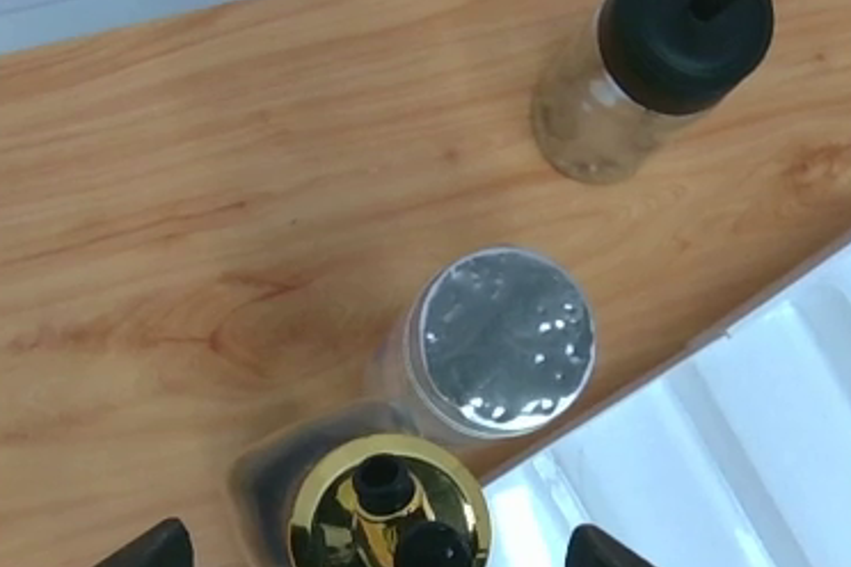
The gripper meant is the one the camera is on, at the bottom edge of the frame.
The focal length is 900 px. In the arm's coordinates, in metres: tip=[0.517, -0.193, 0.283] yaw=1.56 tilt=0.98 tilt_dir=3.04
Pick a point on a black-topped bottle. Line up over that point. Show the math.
Black-topped bottle: at (680, 33)
Going straight down, the gripper lands at: (377, 541)
Offset right in the picture ≈ 0.130 m
Offset up in the picture ≈ 0.182 m
Picture right, in the arm's axes = (cos(yaw), sin(yaw)) = (cos(1.56), sin(1.56)) = (0.011, 1.000)
Picture up, in the arm's axes = (-sin(yaw), cos(yaw)) = (-1.000, 0.011)
Move = offset right * picture right + offset up * picture up = 0.130 * (0.011, 1.000) + 0.182 * (-1.000, 0.011) = (-0.181, 0.132) m
Target = tip + move = (0.517, -0.193) + (-0.181, 0.132) = (0.336, -0.061) m
Length of the move = sqrt((-0.181)^2 + 0.132^2) = 0.224 m
Lined up before the move (within 0.02 m)? 0.224 >= 0.02, so no
